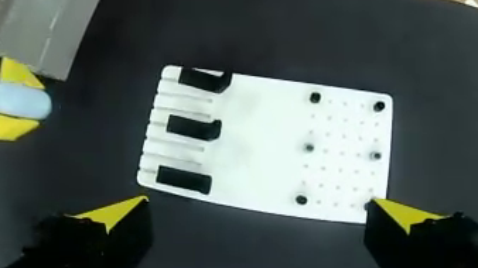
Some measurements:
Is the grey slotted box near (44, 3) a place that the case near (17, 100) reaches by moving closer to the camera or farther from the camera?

Farther.

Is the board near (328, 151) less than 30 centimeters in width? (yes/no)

Yes.

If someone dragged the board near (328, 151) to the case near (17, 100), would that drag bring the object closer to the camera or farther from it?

Closer.

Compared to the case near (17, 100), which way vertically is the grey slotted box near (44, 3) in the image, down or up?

Up.

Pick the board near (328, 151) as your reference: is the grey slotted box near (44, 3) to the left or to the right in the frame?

Left.

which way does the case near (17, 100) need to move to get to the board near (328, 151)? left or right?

Right.

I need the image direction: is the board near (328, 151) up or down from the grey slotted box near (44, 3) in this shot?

Down.

